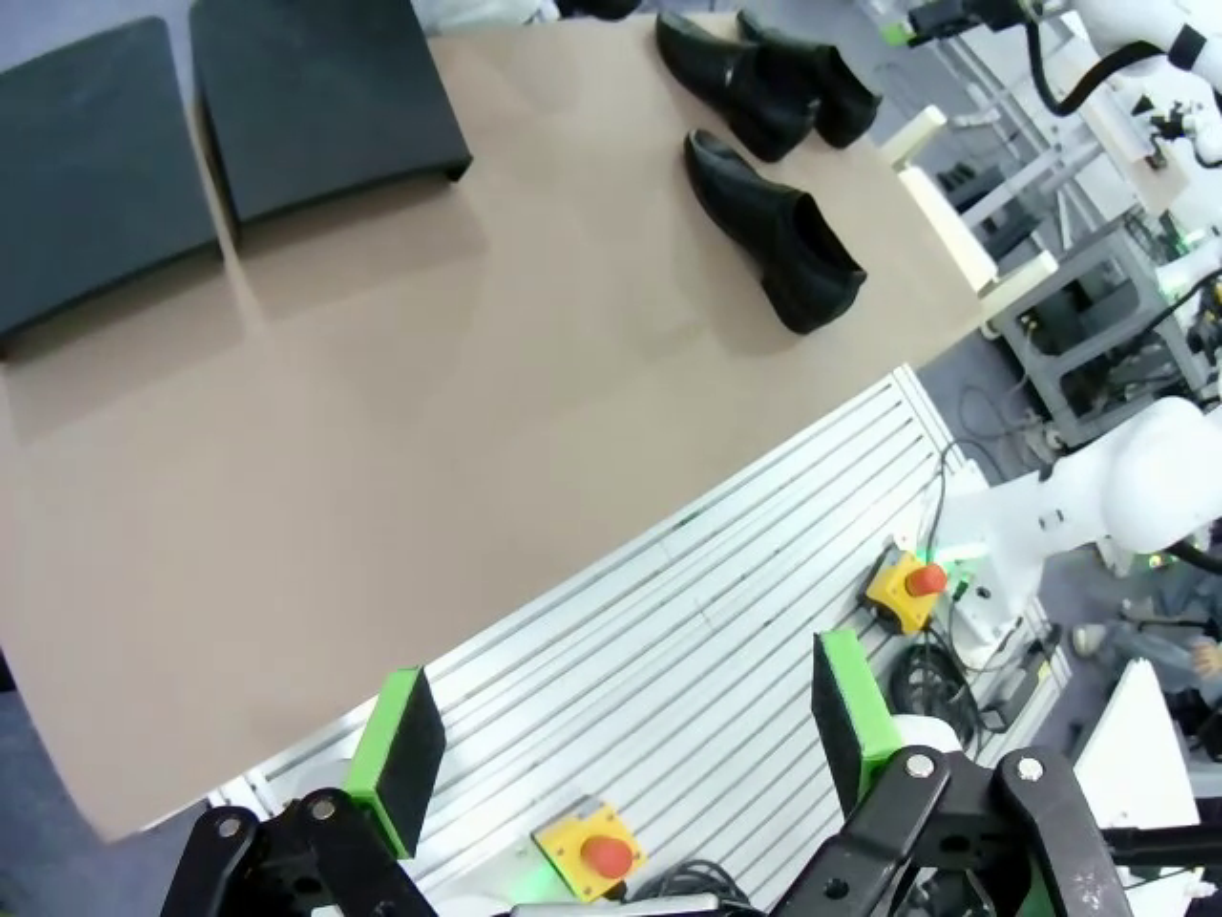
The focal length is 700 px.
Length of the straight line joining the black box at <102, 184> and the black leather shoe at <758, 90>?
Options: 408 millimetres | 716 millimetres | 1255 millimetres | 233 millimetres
716 millimetres

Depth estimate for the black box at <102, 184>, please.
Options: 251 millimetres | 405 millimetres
405 millimetres

